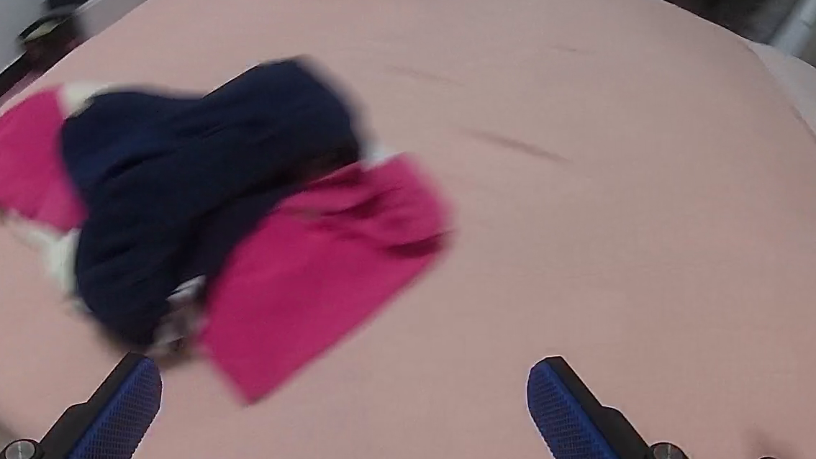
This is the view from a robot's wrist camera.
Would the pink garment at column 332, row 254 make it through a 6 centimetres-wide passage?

nope

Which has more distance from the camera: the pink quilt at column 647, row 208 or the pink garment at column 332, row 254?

the pink quilt

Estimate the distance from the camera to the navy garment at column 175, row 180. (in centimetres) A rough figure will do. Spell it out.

thirty centimetres

